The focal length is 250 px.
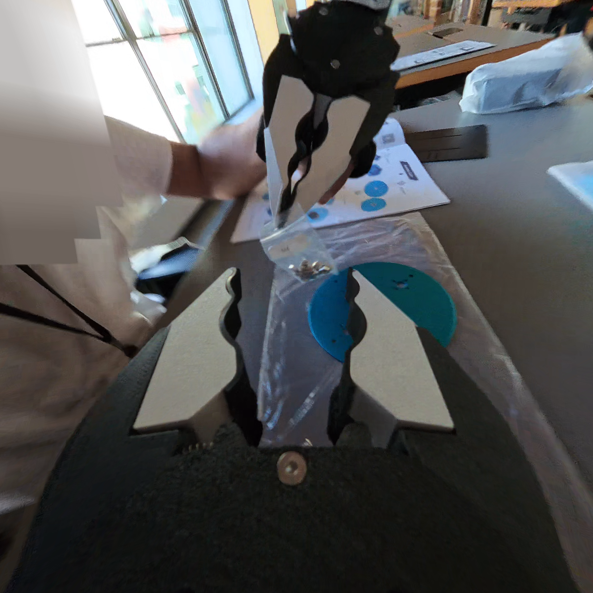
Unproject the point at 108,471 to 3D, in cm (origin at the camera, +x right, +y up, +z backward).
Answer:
(-4.0, -3.7, -5.2)

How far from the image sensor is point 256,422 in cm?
17.7

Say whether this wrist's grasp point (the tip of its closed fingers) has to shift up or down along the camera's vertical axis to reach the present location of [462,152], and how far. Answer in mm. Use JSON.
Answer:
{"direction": "up", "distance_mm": 202}

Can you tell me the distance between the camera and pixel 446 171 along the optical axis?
349 mm

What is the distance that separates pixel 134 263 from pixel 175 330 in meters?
0.677

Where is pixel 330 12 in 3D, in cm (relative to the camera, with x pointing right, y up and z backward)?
(2.4, 19.5, -17.1)

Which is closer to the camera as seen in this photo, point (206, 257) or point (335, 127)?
point (335, 127)

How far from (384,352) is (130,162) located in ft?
1.370

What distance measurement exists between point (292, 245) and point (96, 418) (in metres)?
0.128

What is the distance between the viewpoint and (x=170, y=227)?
2.080m

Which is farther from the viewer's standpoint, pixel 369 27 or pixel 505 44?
pixel 505 44

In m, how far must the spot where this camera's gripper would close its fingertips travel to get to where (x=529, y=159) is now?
0.381

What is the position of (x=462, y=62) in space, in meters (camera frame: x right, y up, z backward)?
(0.518, 0.730, -0.775)

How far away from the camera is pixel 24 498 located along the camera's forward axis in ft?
0.890

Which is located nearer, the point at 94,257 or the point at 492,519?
the point at 492,519

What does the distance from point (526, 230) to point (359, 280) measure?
23.2cm

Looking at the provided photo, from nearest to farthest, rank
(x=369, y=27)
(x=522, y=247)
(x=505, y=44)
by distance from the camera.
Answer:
(x=369, y=27)
(x=522, y=247)
(x=505, y=44)

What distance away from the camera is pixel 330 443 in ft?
0.517

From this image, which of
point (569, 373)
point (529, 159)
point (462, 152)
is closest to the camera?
point (569, 373)

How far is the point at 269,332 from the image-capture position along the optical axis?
0.756 ft

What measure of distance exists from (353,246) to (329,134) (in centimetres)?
13.7

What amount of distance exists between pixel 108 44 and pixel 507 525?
2.961m

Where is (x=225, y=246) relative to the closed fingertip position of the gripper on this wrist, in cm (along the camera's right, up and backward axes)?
(-10.2, 5.7, -20.5)

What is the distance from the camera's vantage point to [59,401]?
0.298 m

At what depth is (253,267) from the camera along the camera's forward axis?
30.6cm

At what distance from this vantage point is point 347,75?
16.7cm

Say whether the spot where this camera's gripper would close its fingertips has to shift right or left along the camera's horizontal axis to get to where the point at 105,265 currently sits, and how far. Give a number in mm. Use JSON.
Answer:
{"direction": "left", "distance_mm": 265}
